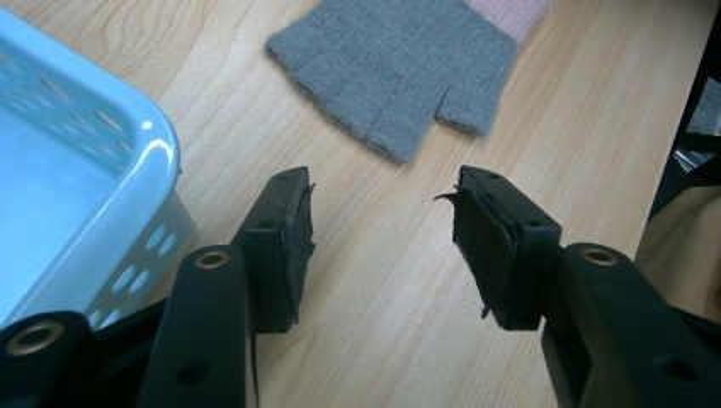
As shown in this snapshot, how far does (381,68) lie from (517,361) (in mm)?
155

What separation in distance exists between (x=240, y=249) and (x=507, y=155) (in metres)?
0.164

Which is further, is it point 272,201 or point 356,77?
point 356,77

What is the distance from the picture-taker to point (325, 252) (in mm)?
161

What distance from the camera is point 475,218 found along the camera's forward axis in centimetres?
9.3

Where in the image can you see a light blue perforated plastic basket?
(102, 160)

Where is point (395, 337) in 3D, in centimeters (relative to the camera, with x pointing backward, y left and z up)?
(-15.7, -1.6, -5.7)

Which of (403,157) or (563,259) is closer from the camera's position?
(563,259)

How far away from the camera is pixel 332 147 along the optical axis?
17.7cm

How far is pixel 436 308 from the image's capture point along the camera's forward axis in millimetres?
164

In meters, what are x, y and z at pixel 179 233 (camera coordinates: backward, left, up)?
(-0.137, 0.067, -0.011)

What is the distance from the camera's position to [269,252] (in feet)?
0.256

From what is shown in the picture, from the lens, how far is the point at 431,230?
0.175 m

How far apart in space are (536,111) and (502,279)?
167mm

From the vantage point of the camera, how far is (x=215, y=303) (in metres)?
0.062

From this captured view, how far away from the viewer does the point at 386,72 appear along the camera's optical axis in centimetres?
19.0

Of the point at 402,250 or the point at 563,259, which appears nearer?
the point at 563,259

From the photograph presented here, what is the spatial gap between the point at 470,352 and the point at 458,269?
37 mm
